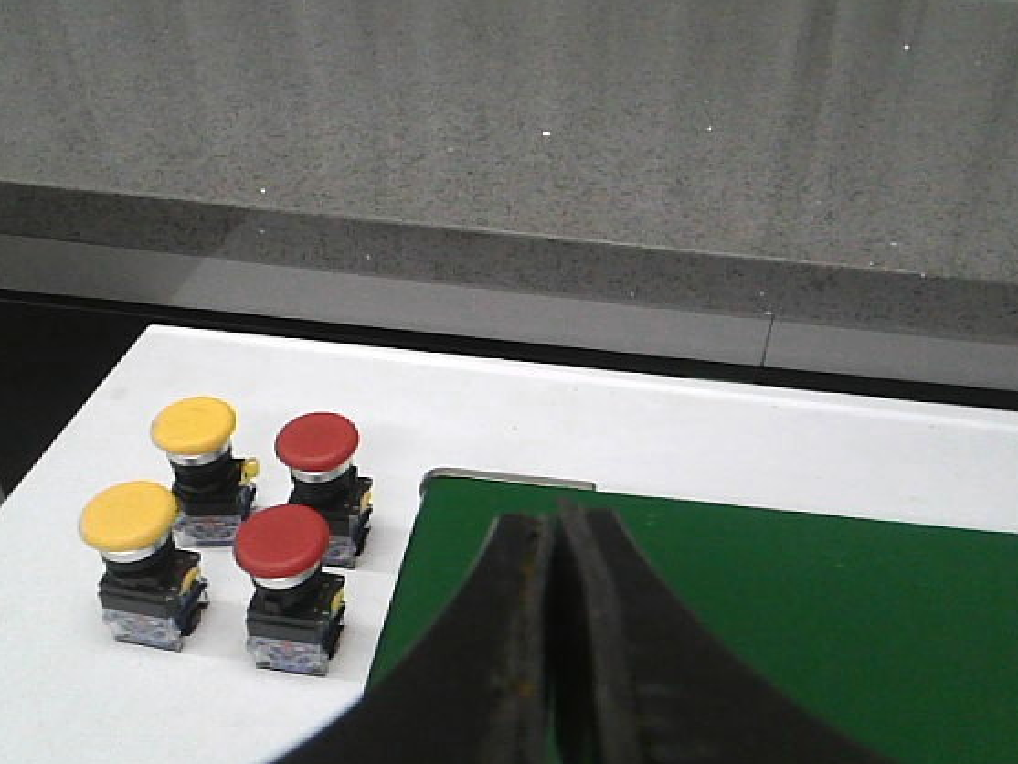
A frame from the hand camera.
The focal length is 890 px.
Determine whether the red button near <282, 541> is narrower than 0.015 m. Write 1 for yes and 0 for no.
0
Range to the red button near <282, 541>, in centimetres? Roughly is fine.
37
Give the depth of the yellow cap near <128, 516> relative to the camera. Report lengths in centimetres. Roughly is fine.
38
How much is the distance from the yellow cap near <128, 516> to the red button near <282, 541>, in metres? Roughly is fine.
0.07
